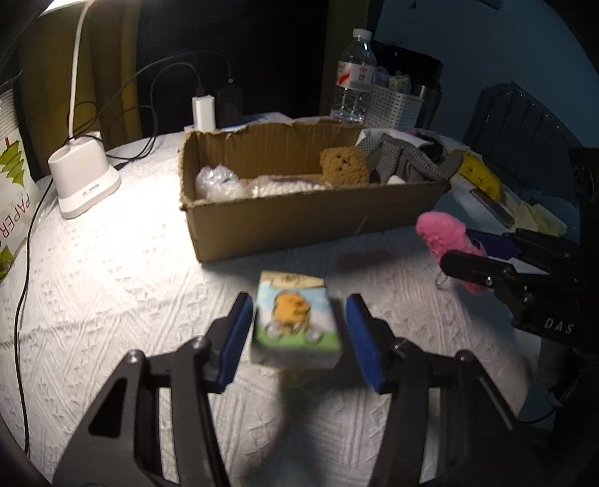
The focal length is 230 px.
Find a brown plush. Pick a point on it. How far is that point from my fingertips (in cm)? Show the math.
Where the fingertips would meet: pixel (297, 301), depth ~ 13.1 cm
Brown plush: pixel (343, 167), depth ~ 23.3 cm
Ahead = object depth - fingertip depth = 23.3 - 13.1 = 10.2 cm
Right of the fingertips ~ 4.9 cm
Down from the fingertips ~ -11.4 cm
Total distance = sqrt(ahead**2 + right**2 + down**2) = sqrt(10.2**2 + 4.9**2 + (-11.4)**2) = 16.1 cm
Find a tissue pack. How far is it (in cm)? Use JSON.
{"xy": [295, 326], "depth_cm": 10.8}
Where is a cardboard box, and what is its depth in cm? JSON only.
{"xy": [311, 221], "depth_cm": 17.6}
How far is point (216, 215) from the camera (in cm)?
13.8
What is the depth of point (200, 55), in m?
0.505
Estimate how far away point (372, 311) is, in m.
0.168
